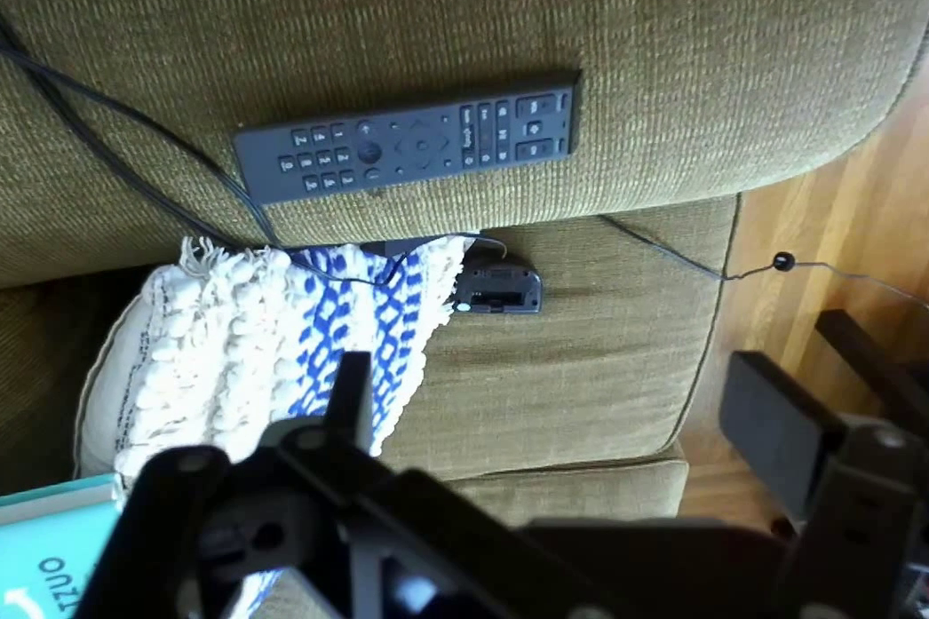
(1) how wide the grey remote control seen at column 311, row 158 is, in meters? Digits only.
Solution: 0.040
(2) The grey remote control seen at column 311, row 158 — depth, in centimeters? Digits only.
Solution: 32.8
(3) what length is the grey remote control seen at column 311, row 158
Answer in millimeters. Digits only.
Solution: 171
